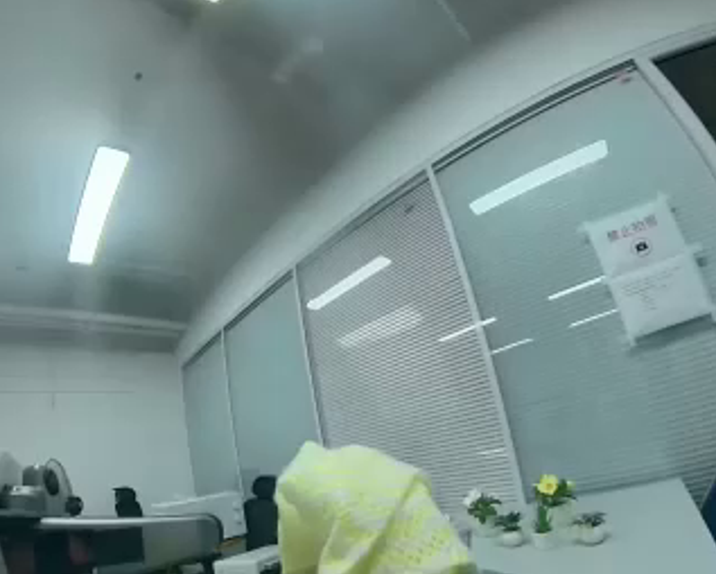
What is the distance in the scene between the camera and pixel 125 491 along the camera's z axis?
260.2 centimetres

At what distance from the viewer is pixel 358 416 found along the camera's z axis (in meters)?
1.749

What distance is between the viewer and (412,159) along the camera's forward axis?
1949 mm

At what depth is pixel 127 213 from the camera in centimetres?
286.9

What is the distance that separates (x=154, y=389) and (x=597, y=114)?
4.367 m

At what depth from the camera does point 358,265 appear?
6.701ft

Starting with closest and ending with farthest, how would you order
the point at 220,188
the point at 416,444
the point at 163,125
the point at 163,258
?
the point at 416,444 → the point at 163,125 → the point at 220,188 → the point at 163,258

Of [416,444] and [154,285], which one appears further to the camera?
[154,285]

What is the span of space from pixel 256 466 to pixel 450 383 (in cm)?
178.3

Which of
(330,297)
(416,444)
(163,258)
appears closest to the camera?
(416,444)

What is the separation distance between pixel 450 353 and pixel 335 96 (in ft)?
6.879

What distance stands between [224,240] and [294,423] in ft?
6.561

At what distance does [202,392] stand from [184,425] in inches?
25.26

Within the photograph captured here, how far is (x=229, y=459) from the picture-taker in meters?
2.635

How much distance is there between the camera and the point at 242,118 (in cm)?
259.0

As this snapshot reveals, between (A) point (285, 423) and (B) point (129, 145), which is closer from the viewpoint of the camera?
(A) point (285, 423)

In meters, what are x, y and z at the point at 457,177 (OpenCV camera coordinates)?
(0.481, -0.562, 1.711)

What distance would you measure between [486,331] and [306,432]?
1.314 metres

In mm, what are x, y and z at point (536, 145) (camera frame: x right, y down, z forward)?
(775, -675, 1455)

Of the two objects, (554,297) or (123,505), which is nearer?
(554,297)

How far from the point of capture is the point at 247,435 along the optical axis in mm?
2497

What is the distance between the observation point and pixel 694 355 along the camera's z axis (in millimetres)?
833

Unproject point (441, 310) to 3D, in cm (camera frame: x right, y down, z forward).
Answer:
(38.5, 10.1, 156.3)
